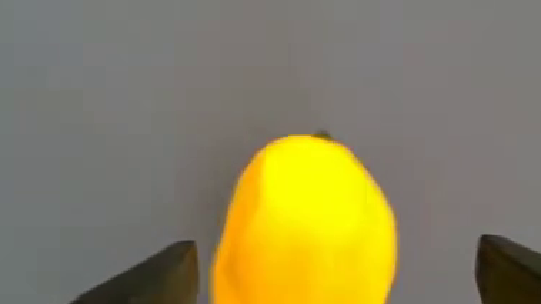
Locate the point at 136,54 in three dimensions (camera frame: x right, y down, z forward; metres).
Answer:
(-0.044, -0.032, 0.157)

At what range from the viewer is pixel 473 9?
0.586 ft

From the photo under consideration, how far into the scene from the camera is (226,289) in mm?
120

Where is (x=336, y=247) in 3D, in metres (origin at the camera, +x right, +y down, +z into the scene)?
(0.017, 0.024, 0.116)

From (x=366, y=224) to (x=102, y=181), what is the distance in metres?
0.09

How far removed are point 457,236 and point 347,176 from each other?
7.0 cm

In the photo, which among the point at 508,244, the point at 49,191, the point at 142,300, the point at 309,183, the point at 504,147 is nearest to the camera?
the point at 142,300

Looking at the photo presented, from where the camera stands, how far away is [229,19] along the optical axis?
0.536ft

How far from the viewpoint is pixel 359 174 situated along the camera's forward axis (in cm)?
13.0

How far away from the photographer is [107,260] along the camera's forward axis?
0.491 ft

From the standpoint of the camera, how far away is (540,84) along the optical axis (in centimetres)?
18.0

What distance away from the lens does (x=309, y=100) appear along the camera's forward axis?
165mm

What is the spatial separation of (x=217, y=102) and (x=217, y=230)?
0.143ft

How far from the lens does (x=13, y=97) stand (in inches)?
5.92

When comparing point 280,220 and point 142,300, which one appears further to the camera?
point 280,220

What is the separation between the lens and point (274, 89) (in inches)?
6.44

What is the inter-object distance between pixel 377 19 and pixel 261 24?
0.04 meters

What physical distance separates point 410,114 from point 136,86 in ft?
0.32

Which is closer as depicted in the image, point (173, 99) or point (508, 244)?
point (508, 244)

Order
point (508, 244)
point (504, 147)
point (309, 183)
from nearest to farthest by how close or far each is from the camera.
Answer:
point (508, 244) → point (309, 183) → point (504, 147)

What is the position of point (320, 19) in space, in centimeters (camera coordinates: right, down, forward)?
(1.8, -4.7, 16.9)

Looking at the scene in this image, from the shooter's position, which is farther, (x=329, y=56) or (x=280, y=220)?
(x=329, y=56)

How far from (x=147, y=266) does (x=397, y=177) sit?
0.11 meters
